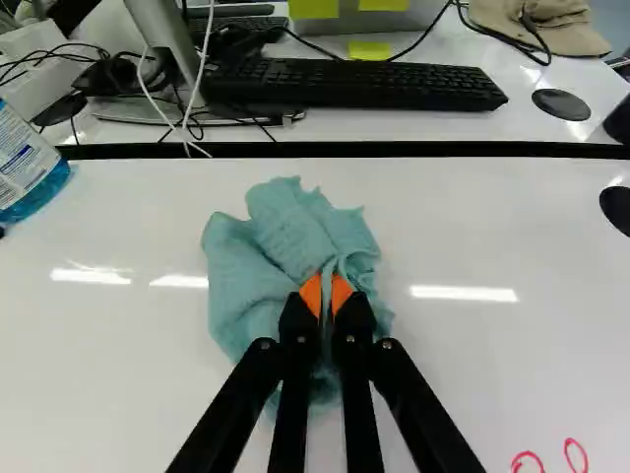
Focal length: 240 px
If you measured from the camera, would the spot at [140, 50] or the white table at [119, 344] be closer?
The nearer one is the white table at [119, 344].
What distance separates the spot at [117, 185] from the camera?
Depth: 295 mm.
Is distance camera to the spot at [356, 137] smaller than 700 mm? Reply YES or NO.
YES
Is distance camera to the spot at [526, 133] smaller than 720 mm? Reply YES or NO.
YES
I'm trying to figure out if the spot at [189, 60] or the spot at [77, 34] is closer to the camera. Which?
Closer: the spot at [189, 60]
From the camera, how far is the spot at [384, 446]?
I'd estimate 160 mm.
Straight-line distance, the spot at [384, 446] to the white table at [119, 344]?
227 mm or so.
